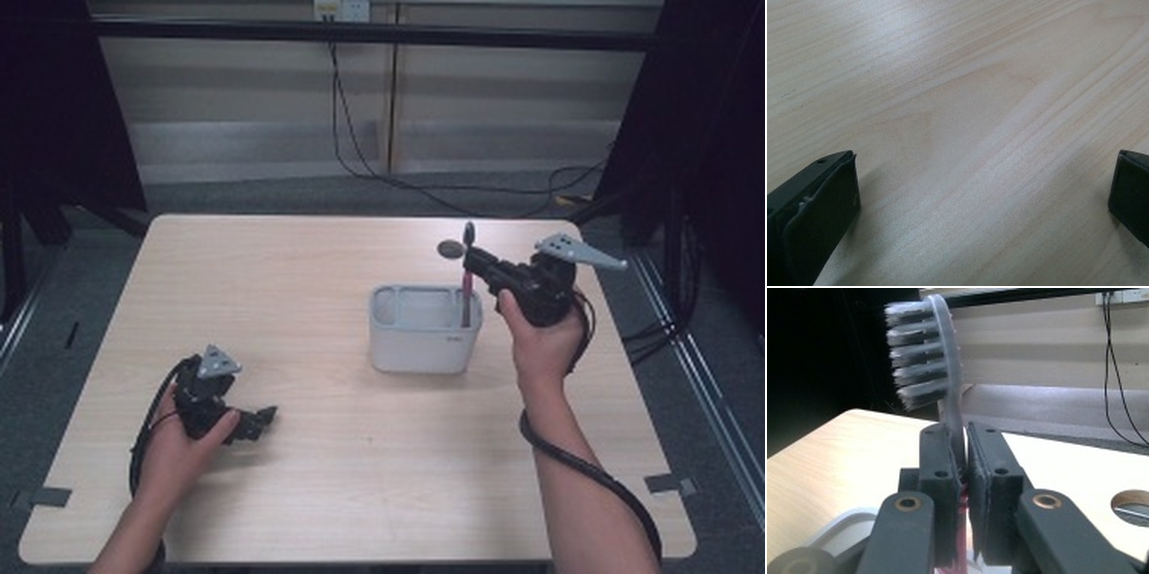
Pick the farther one: the surface at [993, 463] or the surface at [985, 568].
The surface at [985, 568].
What distance separates the surface at [1145, 435] from the toothbrush at [941, 376]? No need to be exact.
5 feet.
Determine whether the toothbrush at [941, 376] or the surface at [1108, 371] is closer to the camera.
The toothbrush at [941, 376].
The surface at [1145, 435] is how far from the camera? No need to be exact.
5 feet.
How much distance separates the camera from the surface at [1015, 314]? No need to be exact.
5 feet.
Of the two, the surface at [1091, 418] and the surface at [1137, 358], which one is farther back?
The surface at [1091, 418].
